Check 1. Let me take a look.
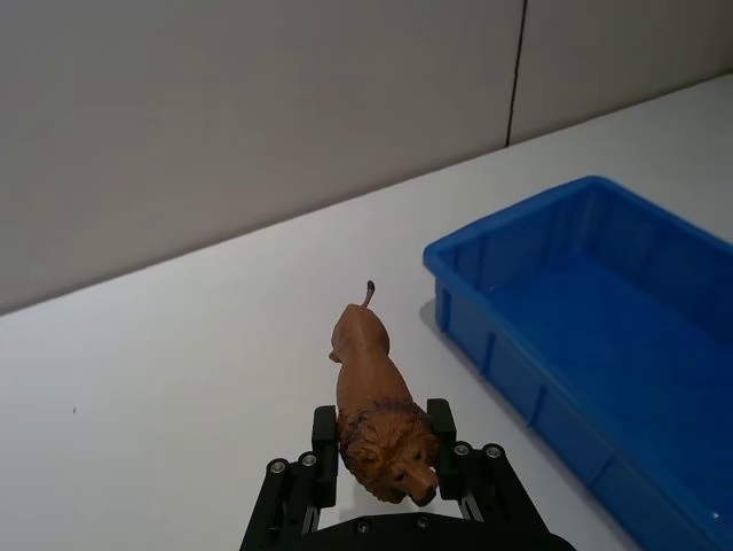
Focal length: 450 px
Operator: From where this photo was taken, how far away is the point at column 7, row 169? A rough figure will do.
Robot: 33 centimeters
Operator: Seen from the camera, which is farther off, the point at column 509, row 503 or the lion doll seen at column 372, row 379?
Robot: the lion doll seen at column 372, row 379
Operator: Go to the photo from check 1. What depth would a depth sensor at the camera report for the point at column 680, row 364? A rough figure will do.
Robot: 30 centimeters
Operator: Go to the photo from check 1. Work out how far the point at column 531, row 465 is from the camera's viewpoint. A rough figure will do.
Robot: 27 centimeters
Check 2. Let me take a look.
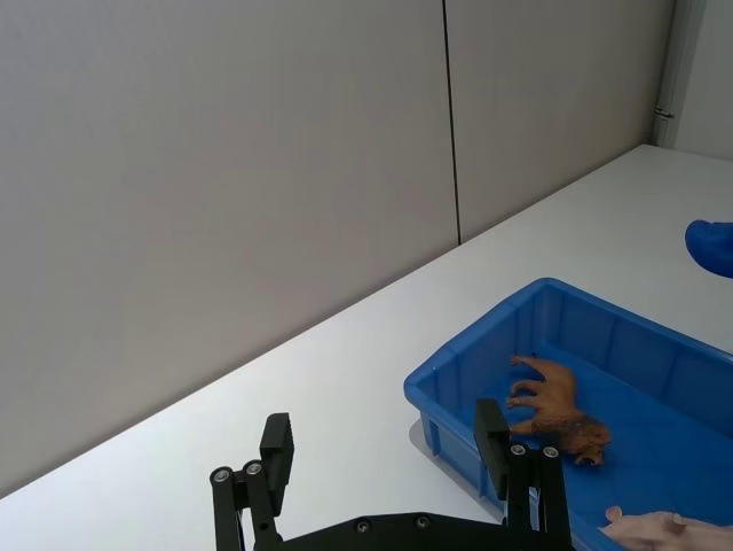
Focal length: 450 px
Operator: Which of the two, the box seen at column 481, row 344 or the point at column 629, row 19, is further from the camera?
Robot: the point at column 629, row 19
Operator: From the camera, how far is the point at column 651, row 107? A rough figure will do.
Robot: 72 centimeters
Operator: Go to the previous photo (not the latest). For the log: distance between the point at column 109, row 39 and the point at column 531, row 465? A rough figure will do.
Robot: 40 centimeters
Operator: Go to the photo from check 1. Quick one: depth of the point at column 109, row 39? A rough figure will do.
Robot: 32 centimeters
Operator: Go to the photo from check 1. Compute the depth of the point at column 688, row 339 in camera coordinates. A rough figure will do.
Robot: 32 centimeters
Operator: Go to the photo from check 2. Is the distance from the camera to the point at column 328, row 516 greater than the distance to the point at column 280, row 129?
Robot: no
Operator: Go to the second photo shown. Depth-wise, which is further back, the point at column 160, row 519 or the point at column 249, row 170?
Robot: the point at column 249, row 170
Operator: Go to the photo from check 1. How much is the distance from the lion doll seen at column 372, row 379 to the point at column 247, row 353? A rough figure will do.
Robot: 19 centimeters
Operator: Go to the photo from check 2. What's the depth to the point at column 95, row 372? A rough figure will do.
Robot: 39 centimeters
